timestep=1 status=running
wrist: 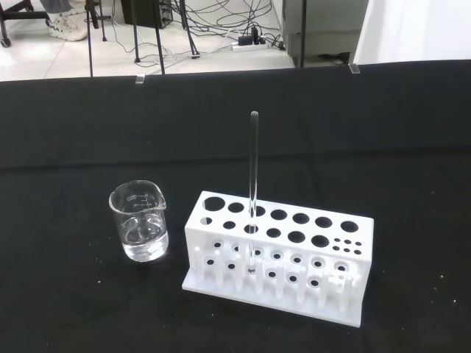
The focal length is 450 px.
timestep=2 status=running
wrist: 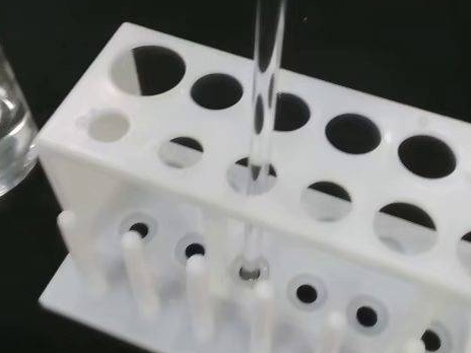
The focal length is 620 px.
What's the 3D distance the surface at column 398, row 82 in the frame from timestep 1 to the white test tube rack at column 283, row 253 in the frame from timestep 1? 616 millimetres
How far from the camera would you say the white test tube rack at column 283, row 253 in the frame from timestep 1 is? 546 millimetres
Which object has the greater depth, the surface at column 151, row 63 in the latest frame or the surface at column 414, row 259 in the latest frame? The surface at column 151, row 63 in the latest frame
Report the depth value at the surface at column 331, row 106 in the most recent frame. 243 millimetres
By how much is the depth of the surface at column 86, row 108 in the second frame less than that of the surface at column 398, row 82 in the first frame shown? 752 millimetres
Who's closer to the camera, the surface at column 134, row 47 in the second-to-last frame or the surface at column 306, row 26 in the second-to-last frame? The surface at column 306, row 26 in the second-to-last frame
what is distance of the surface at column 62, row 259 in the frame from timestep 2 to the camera 302 millimetres
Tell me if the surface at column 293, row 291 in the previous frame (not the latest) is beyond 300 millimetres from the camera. Yes
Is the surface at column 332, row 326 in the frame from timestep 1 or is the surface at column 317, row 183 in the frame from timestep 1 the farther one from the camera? The surface at column 317, row 183 in the frame from timestep 1
